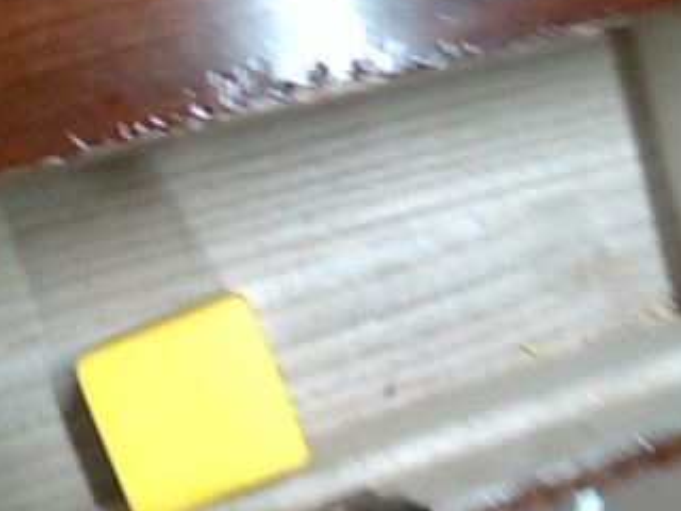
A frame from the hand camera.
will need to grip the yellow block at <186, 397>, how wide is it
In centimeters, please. Just about 4.8 cm.
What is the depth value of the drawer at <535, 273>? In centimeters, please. Looks like 27.8 cm.
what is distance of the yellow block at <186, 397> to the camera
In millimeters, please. 214 mm, roughly.
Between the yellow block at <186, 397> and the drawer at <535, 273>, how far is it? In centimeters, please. Roughly 13.2 cm in a straight line.
